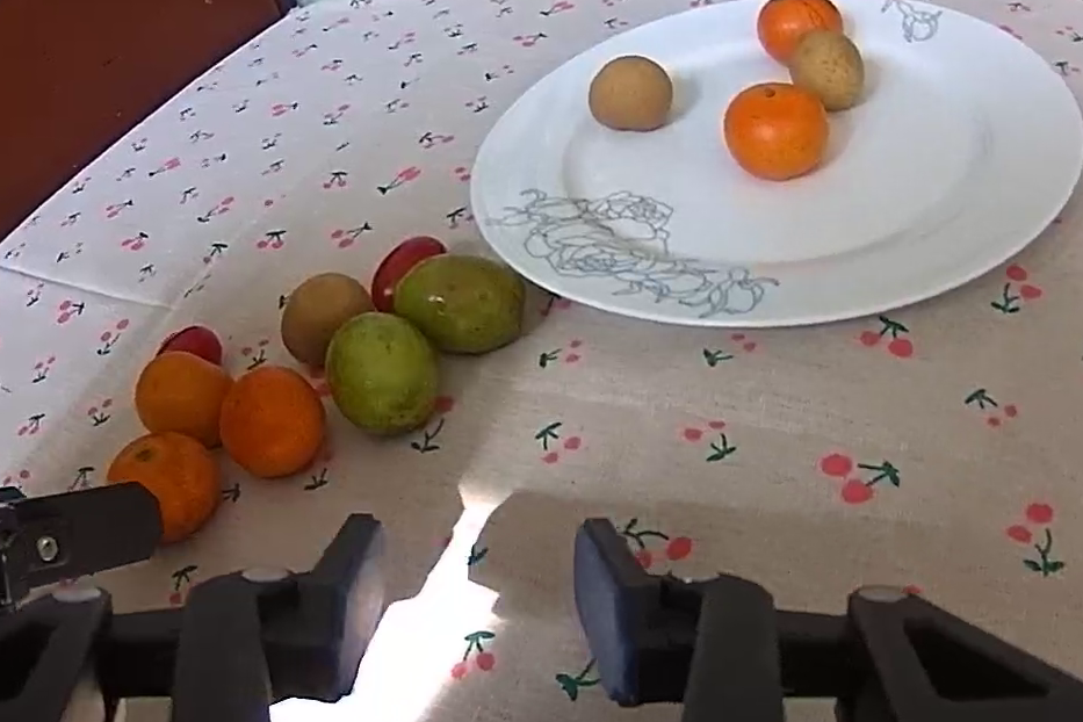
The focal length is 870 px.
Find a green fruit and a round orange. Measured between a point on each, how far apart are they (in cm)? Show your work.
Green fruit: pixel (380, 362), depth ≈ 21.8 cm
Round orange: pixel (269, 414), depth ≈ 22.2 cm
Difference in the image plane ≈ 3.3 cm
Depth difference = 22.2 − 21.8 = 0.4 cm
Distance = √(difference in the image plane² + depth difference²) = √(3.3² + 0.4²) = 3.3 cm
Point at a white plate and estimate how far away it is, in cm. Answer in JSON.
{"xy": [960, 152], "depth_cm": 23.1}
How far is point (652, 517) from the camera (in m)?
0.183
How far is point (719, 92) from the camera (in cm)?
30.1
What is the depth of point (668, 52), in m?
0.326
